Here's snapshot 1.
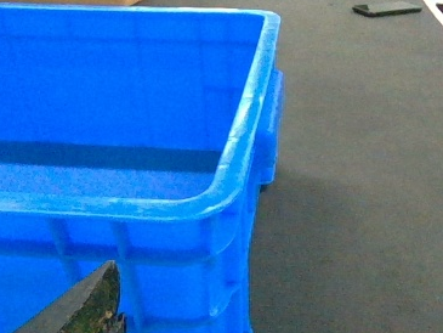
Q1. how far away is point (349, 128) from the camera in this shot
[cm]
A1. about 64.3 centimetres

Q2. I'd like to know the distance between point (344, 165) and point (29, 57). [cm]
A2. about 35.7 centimetres

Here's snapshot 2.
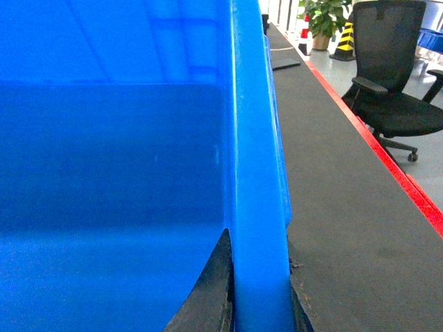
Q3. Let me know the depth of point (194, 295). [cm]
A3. about 7.1 centimetres

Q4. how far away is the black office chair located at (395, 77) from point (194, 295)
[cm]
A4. about 216.5 centimetres

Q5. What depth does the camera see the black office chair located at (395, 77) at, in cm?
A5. about 181.2 centimetres

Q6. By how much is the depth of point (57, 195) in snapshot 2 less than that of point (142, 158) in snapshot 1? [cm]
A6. 28.3 centimetres

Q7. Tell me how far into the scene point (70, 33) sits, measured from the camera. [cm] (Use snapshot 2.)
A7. about 25.4 centimetres

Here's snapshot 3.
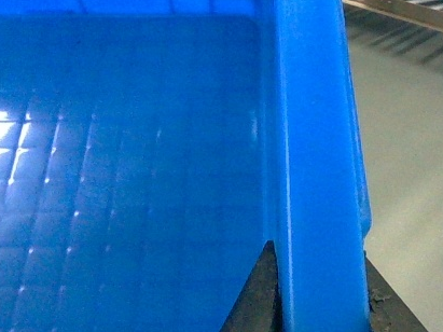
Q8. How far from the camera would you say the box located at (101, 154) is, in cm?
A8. about 27.4 centimetres

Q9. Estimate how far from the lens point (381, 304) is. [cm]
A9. about 7.5 centimetres

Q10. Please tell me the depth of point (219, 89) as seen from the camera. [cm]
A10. about 28.3 centimetres

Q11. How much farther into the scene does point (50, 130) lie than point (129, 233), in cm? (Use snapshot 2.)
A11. about 4.3 centimetres

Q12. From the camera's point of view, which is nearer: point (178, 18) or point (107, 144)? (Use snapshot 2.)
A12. point (178, 18)

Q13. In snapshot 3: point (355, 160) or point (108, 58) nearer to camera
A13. point (355, 160)

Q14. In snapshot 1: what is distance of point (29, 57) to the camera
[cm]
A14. about 53.0 centimetres

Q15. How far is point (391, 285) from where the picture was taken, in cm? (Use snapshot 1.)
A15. about 38.5 centimetres

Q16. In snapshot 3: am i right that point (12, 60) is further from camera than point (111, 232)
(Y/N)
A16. Y

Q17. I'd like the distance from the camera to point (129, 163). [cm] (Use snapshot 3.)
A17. about 27.0 centimetres

